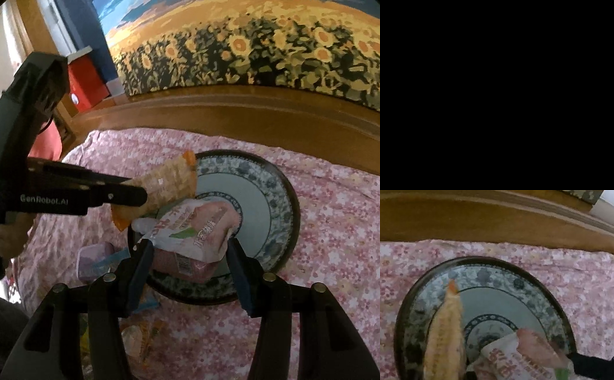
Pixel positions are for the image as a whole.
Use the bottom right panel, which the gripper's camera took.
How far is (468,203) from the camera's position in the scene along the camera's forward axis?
17.8cm

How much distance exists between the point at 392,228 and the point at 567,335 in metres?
0.199

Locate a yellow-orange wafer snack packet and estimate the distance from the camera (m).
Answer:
[445, 349], 0.117 m

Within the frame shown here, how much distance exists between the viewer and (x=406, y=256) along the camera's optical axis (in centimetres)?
17.7

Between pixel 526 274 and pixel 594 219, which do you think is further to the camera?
pixel 594 219

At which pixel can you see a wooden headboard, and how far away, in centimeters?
[413, 201], 15.4 centimeters

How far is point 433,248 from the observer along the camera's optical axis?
0.632ft

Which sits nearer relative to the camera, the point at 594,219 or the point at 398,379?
the point at 398,379

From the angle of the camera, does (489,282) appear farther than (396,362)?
Yes

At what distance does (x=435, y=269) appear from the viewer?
0.603 feet

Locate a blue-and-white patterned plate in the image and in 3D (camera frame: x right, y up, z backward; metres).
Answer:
(537,296), at (0.045, -0.011, -0.232)

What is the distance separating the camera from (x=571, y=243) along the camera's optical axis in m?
0.288

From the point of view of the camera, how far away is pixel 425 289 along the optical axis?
17.3cm

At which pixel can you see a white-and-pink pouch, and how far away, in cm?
[523,370], 14.2 cm

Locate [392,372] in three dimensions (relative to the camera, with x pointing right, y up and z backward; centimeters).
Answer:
(-7.5, -6.4, -13.4)

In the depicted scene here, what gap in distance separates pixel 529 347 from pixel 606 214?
292mm

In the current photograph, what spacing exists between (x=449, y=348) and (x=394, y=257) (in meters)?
0.101

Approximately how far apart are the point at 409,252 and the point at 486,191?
9.0cm

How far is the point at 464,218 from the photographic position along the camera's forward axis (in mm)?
191

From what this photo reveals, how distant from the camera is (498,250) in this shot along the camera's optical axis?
229 millimetres

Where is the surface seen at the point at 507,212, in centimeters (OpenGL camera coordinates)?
(1.4, 7.1, -20.4)
